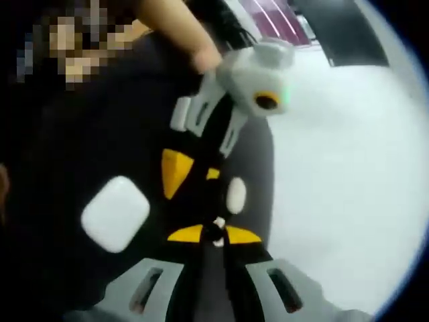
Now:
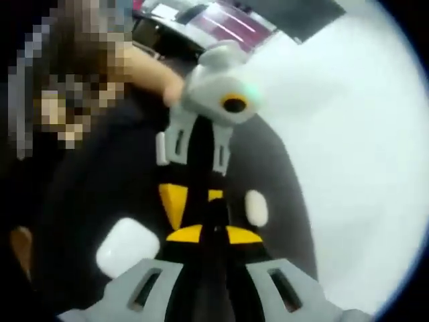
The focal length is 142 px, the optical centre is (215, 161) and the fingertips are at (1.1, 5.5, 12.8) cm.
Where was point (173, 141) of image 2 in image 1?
[196, 111]
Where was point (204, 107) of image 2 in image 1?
[239, 92]
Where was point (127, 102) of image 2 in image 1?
[149, 49]
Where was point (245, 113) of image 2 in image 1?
[270, 112]
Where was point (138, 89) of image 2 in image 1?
[165, 40]
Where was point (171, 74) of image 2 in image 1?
[207, 39]
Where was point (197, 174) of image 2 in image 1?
[203, 149]
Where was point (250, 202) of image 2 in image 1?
[234, 189]
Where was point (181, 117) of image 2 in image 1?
[211, 90]
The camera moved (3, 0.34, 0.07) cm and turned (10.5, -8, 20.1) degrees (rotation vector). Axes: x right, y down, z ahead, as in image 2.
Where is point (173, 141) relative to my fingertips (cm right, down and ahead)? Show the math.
Match in image 1: (196, 111)
Lens distortion: small
Without the rotation = (196, 111) rotated by (-10.5, 8, -20.1) degrees = (205, 144)
Parallax in x = 205 - 173 = 32 px
Pixels from centre = 205 - 215 = -10 px
Depth = (focal length * move right - pixels from centre * move ahead) / parallax = (142 * 3 - (-10) * 0.07) / 32 = (426 - (-0.7)) / 32 = 426.7 / 32 = 13.3 cm
Right of the camera ~ -4.1 cm
Down from the camera ~ -1.9 cm
From the fingertips = (right, down, depth) - fingertips = (-4.1, -1.9, 13.3) - (1.1, 5.5, 12.8) = (-5.2, -7.4, 0.5) cm
Between the fingers? no
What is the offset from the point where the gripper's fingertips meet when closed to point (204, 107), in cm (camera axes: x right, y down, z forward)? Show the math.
Match in image 1: (239, 92)
Lens distortion: small
Without the rotation = (239, 92) rotated by (-10.5, 8, -20.1) degrees = (237, 113)
Parallax in x = 237 - 204 = 33 px
Pixels from centre = 237 - 215 = 22 px
Depth = (focal length * move right - pixels from centre * move ahead) / parallax = (142 * 3 - 22 * 0.07) / 33 = (426 - 1.54) / 33 = 424.46 / 33 = 12.9 cm
Right of the camera ~ -1.0 cm
Down from the camera ~ -5.1 cm
From the fingertips = (right, down, depth) - fingertips = (-1.0, -5.1, 12.9) - (1.1, 5.5, 12.8) = (-2.1, -10.6, 0.1) cm
Between the fingers? no
